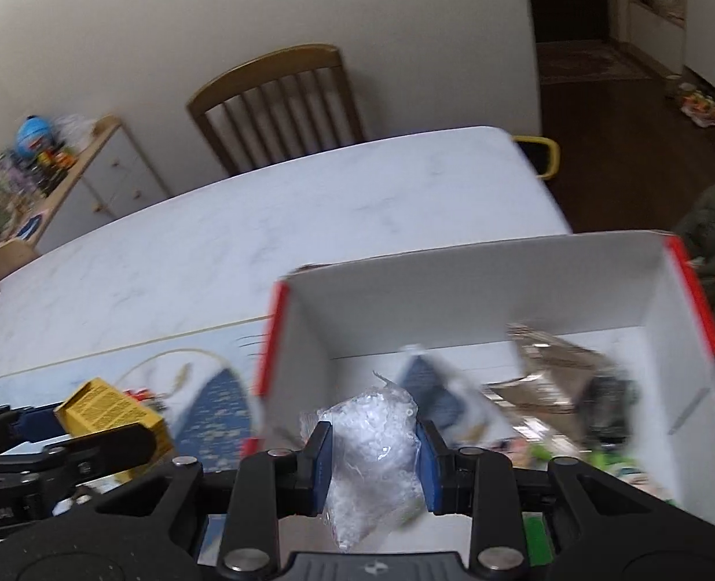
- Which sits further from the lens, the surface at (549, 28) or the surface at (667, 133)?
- The surface at (549, 28).
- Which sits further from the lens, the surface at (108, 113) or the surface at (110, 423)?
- The surface at (108, 113).
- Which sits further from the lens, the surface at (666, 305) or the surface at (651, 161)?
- The surface at (651, 161).
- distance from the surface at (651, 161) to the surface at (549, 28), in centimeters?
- Approximately 141.1cm.
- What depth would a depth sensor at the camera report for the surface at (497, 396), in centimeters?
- Approximately 28.2cm.
